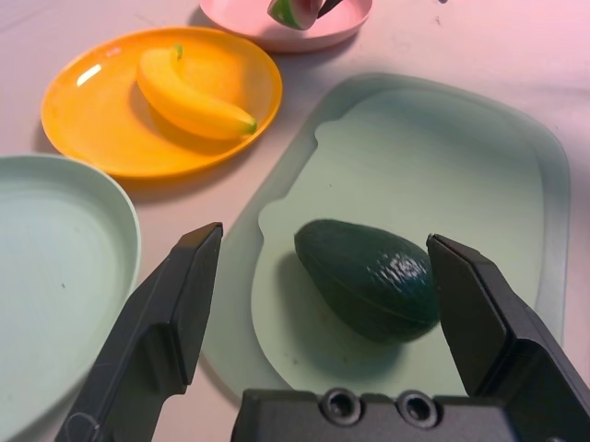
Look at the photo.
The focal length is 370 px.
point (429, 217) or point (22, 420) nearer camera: point (22, 420)
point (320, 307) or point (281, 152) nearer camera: point (320, 307)
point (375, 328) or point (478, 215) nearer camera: point (375, 328)
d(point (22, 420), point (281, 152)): 23.5 cm
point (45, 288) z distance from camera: 23.0 cm
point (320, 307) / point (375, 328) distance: 5.2 cm
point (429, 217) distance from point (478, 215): 3.8 cm
